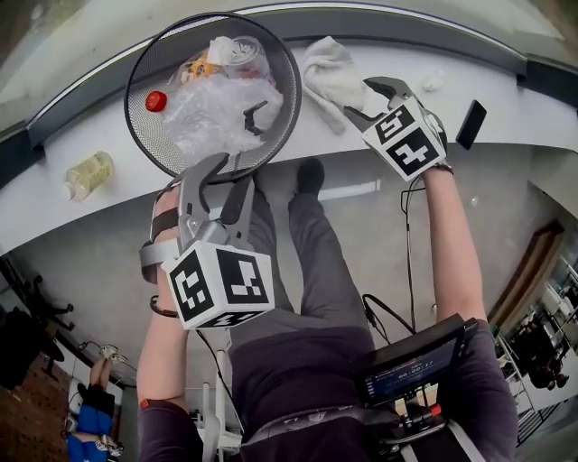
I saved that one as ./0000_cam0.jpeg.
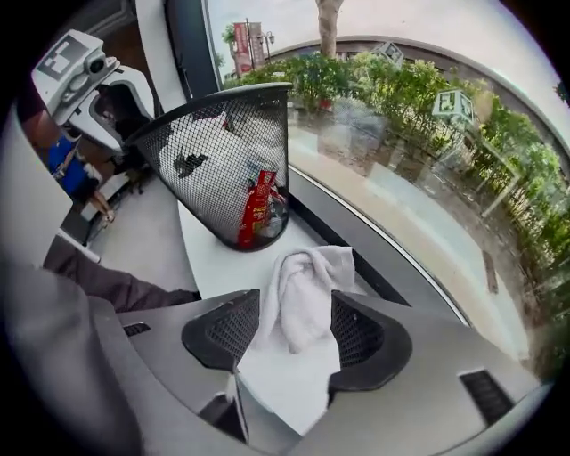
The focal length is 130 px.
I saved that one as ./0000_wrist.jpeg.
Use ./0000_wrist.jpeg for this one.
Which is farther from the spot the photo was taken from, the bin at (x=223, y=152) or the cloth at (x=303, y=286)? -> cloth
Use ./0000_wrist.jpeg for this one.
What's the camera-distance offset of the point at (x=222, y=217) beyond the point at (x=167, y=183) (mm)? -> 61
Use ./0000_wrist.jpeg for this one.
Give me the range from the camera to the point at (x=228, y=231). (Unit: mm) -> 231
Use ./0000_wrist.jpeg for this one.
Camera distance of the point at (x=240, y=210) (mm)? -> 206
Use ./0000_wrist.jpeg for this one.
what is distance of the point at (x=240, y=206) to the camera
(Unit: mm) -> 201
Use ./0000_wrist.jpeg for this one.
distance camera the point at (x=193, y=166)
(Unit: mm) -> 141
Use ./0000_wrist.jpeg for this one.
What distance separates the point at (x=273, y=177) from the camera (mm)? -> 201
